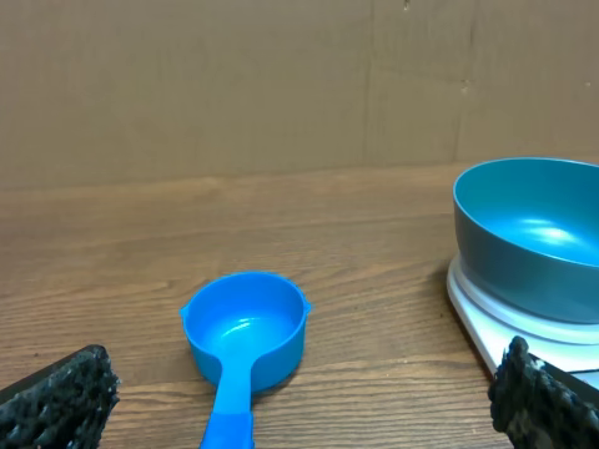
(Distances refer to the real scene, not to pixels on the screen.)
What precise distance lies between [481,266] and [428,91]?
1.231 feet

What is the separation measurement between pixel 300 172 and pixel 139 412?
1.371 ft

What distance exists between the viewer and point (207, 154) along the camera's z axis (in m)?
0.60

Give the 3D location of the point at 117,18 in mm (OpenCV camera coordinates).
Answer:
(-227, -259, 511)

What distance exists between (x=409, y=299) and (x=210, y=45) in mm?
411

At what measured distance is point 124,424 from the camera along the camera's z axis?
0.880 ft

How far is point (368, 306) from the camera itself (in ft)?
1.17

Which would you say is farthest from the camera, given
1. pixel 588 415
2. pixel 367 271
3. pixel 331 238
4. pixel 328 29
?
pixel 328 29

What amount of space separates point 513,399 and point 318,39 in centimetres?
53.5

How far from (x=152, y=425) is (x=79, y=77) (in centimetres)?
46.9

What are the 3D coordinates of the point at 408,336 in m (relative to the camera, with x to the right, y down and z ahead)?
(0.088, 0.090, 0.325)

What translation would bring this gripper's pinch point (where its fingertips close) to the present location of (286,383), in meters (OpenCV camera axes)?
(-0.011, 0.080, 0.196)

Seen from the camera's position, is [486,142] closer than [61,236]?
No

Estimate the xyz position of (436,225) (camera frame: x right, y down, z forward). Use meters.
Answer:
(0.161, 0.001, 0.473)

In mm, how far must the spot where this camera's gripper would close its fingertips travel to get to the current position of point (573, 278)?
220

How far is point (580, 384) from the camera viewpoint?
72 mm

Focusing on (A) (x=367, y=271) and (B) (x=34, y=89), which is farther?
(B) (x=34, y=89)

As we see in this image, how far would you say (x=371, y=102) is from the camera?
58.8cm

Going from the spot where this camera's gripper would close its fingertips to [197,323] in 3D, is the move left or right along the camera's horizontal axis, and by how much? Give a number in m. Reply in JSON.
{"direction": "left", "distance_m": 0.076}

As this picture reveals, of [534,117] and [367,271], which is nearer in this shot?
[367,271]

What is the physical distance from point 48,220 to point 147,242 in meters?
0.16

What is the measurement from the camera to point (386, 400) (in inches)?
10.82

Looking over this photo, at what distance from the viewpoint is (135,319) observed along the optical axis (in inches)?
13.96

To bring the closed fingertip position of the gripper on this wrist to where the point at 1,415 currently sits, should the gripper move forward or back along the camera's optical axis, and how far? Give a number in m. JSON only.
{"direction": "back", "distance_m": 0.030}

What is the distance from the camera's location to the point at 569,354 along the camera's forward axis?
0.895 ft

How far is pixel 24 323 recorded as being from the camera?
35.6 cm

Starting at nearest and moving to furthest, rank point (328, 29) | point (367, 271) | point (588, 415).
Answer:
point (588, 415) → point (367, 271) → point (328, 29)
